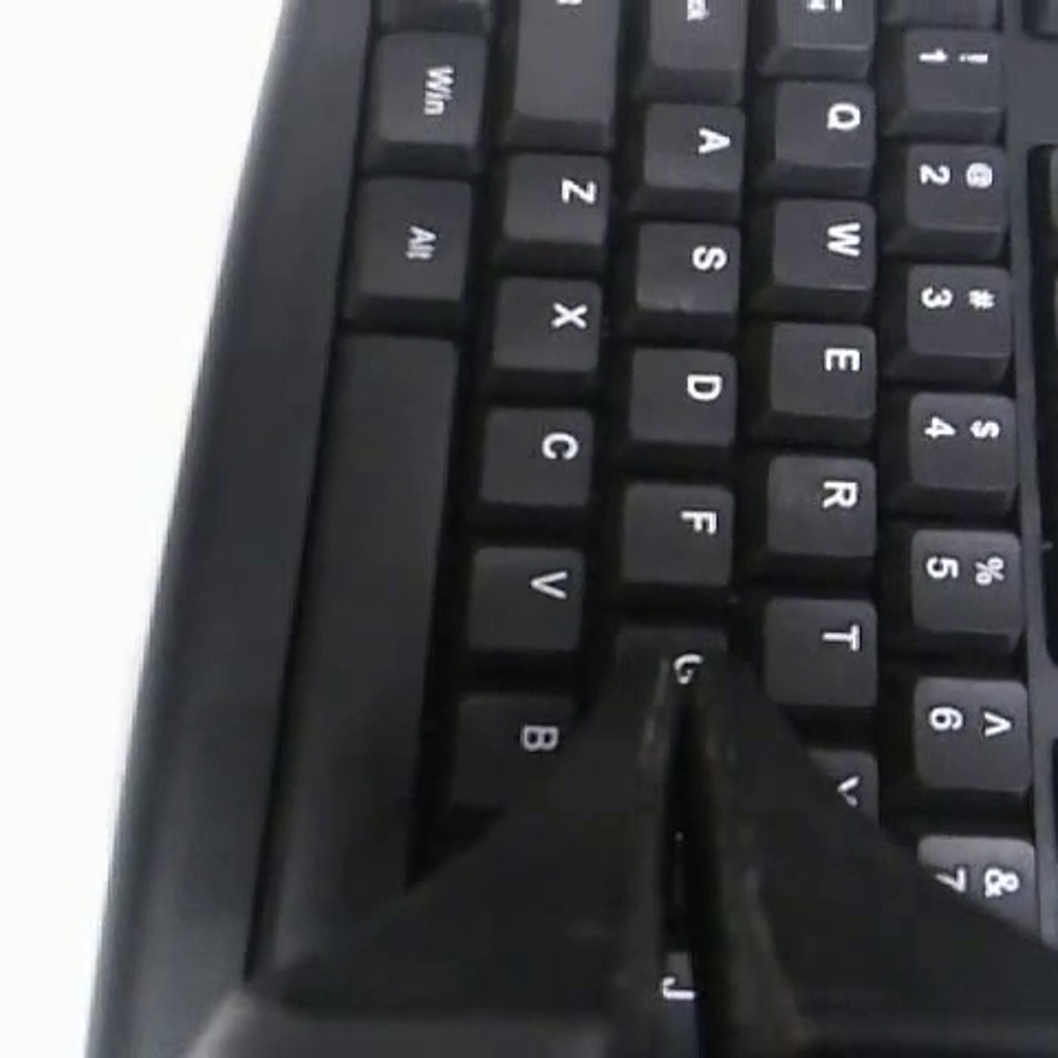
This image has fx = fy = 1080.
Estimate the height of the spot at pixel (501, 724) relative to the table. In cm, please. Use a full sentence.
The spot at pixel (501, 724) is 1.9 cm above the table.
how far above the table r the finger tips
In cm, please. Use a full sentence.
The fingertips are 3.5 cm off the table.
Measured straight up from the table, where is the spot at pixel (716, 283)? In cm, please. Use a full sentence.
Relative to the table, the height of the spot at pixel (716, 283) is 2.0 cm.
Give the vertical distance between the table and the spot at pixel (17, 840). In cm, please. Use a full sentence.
Relative to the table, the height of the spot at pixel (17, 840) is 0.0 cm.
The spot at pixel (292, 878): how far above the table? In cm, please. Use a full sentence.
Relative to the table, the height of the spot at pixel (292, 878) is 1.8 cm.
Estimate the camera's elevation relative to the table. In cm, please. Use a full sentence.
The camera is 15.9 cm above the table.
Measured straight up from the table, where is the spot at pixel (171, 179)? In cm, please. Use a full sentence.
Relative to the table, the height of the spot at pixel (171, 179) is 0.0 cm.
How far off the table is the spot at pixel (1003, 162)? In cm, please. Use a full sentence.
The spot at pixel (1003, 162) is 2.2 cm above the table.
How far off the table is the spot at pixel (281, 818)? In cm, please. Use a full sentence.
Relative to the table, the height of the spot at pixel (281, 818) is 1.7 cm.
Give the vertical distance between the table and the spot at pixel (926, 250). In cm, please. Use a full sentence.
The spot at pixel (926, 250) is 2.1 cm above the table.
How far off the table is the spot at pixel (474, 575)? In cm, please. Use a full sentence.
The spot at pixel (474, 575) is 1.9 cm above the table.
